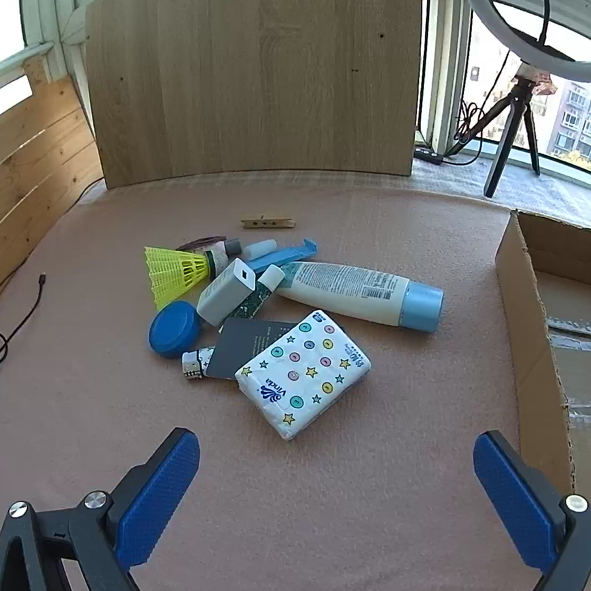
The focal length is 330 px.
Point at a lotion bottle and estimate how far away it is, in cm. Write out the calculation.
Pixel: (359, 293)
Endpoints: (283, 276), (441, 311)
Apparent span = sqrt((441 - 283)^2 + (311 - 276)^2) = 162 px
True span: about 12.1 cm
Depth = focal length * true span / apparent span = 330 * 12.1 / 162 = 24.6 cm
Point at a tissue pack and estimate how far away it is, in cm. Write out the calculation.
Pixel: (304, 374)
Endpoints: (259, 408), (346, 335)
Apparent span = sqrt((346 - 259)^2 + (408 - 335)^2) = 114 px
True span: about 7.1 cm
Depth = focal length * true span / apparent span = 330 * 7.1 / 114 = 20.6 cm
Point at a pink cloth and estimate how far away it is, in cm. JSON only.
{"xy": [333, 525], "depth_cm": 16.1}
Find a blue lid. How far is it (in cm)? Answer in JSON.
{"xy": [174, 329], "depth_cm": 22.6}
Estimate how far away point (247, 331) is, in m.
0.226
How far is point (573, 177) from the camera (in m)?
0.439
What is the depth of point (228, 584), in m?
0.137
